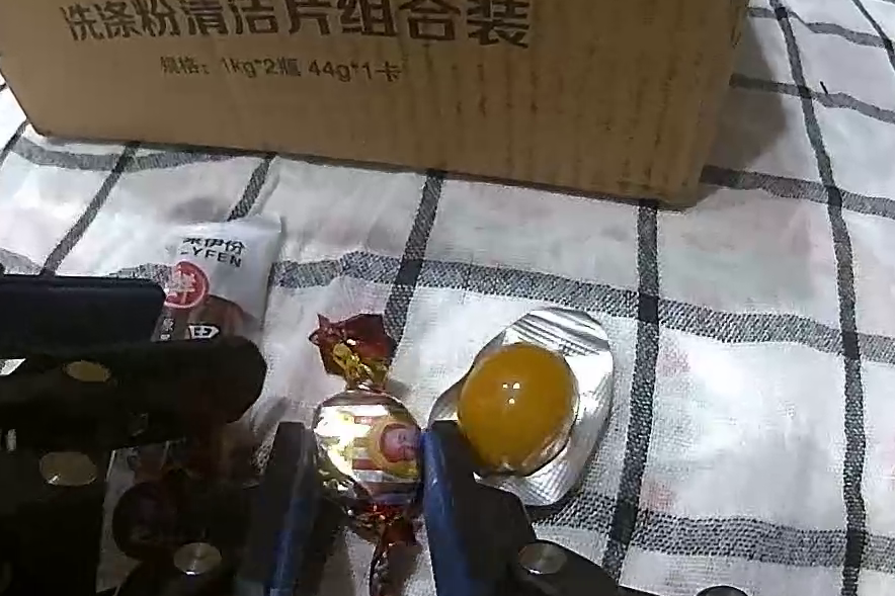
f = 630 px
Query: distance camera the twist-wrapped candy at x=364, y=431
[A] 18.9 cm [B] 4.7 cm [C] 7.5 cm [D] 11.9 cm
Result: D
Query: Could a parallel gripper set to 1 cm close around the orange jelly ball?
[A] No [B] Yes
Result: A
